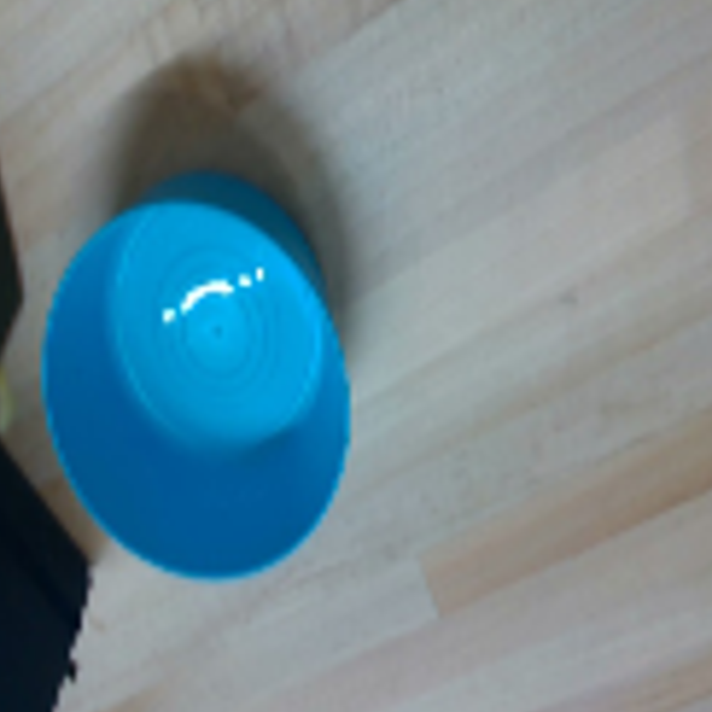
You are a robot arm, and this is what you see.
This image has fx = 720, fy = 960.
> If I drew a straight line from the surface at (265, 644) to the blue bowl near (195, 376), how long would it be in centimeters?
12 cm.
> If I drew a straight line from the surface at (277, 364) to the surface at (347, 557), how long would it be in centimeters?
9 cm.
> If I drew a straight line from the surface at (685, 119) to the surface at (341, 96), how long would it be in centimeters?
13 cm.
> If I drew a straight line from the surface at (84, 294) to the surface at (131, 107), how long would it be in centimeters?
6 cm.
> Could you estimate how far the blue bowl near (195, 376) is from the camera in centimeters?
31 cm.
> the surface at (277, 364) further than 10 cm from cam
Yes.
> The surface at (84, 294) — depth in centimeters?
28 cm.
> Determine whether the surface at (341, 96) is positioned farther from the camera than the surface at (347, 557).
No.
